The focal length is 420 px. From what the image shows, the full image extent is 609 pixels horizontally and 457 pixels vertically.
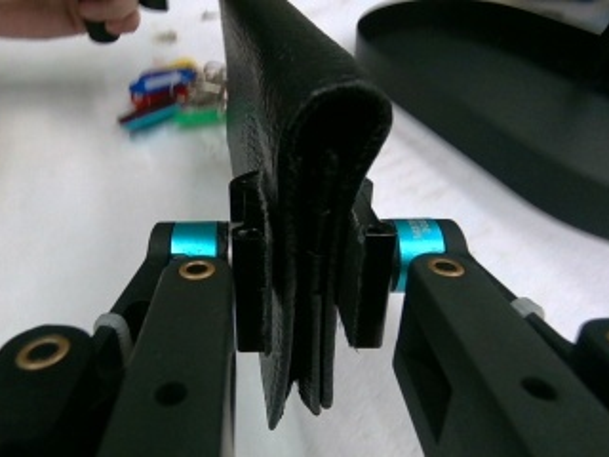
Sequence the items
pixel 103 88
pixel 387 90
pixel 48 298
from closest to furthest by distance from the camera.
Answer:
pixel 48 298 → pixel 387 90 → pixel 103 88

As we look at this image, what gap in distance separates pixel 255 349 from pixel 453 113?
0.21 metres

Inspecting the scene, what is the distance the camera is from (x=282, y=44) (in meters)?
0.09

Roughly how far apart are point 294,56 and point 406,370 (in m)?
0.07

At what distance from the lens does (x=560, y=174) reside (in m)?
0.21

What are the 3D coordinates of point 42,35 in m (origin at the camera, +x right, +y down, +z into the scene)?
(-0.193, -0.143, 0.286)

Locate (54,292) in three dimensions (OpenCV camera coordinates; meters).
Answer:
(-0.117, 0.030, 0.183)

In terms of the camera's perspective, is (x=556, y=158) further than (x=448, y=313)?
Yes

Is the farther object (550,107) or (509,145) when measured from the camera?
(550,107)

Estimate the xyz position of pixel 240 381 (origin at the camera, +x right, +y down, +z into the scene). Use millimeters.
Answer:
(-25, 59, 157)

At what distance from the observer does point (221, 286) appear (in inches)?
2.72

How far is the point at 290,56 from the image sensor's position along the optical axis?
8.7 cm

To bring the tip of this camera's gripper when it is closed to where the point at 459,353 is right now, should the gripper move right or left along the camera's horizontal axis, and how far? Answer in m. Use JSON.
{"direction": "right", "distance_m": 0.024}

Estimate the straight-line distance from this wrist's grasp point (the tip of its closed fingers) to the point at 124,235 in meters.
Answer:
0.13

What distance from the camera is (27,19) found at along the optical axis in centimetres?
27.5

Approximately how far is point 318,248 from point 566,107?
294 mm

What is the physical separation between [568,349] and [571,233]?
173 mm

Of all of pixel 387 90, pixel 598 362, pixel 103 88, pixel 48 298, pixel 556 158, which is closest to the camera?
pixel 598 362

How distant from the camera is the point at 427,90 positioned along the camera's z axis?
26.8 cm

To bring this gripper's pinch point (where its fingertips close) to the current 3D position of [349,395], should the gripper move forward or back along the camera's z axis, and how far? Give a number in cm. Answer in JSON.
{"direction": "forward", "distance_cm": 4.3}

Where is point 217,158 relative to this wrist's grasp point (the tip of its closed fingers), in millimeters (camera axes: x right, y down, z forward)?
(-53, -50, 144)

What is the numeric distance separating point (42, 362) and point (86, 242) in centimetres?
17.0

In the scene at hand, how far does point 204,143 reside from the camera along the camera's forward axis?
0.882 ft

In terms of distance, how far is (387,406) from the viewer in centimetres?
15.3

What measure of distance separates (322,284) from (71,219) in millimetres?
182

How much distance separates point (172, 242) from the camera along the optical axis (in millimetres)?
89

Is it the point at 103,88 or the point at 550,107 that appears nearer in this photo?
the point at 550,107
